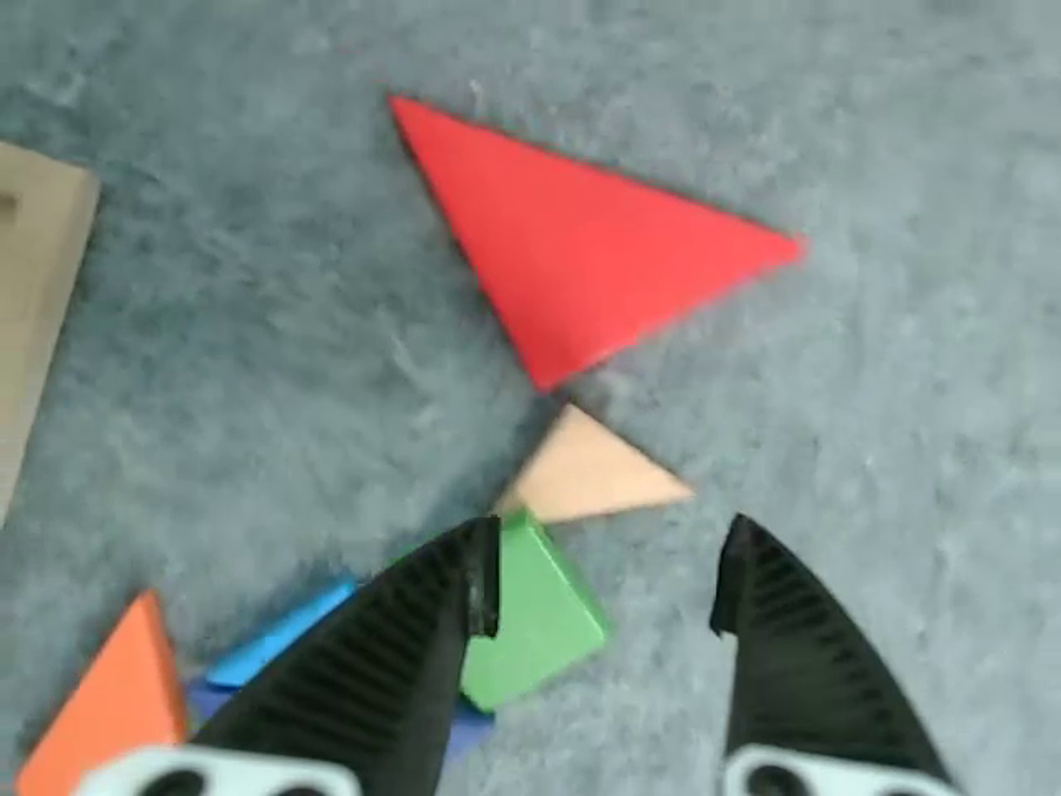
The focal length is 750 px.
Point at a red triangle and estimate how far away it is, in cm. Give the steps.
Position in the image: (587, 257)
Edge pixels: (526, 369), (598, 169)
Size in the image = √((598 − 526)² + (369 − 169)²) = 213 px
Physical size ≈ 4.5 cm
Distance = focal length × physical size / size in the image = 750 × 4.5 / 213 = 15.8 cm
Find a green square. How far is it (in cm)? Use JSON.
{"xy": [554, 622], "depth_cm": 16.1}
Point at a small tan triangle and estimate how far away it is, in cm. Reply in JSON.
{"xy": [584, 473], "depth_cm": 16.3}
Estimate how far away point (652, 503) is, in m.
0.17
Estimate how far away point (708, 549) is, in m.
0.18
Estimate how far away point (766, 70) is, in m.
0.17
